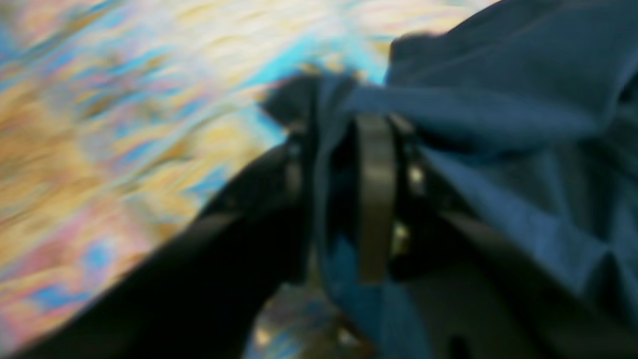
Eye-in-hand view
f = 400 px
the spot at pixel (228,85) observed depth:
27 cm
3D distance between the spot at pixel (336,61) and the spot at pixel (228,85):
7 cm
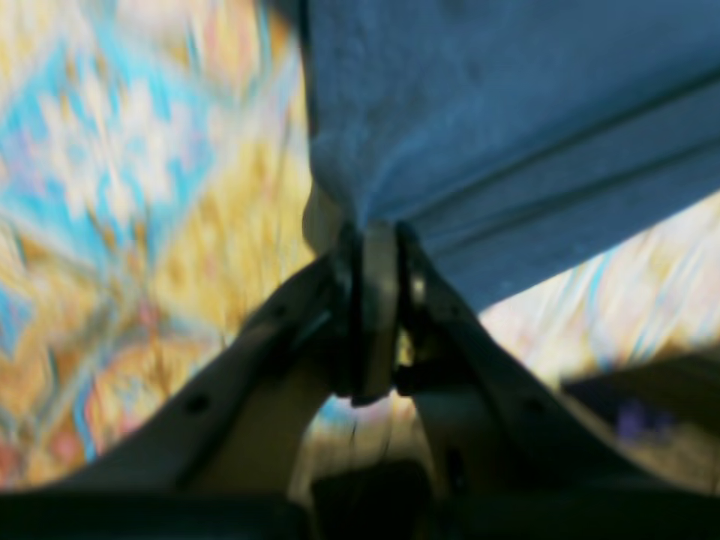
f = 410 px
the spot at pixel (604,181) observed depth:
19 cm
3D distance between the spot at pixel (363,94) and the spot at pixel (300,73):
3 cm
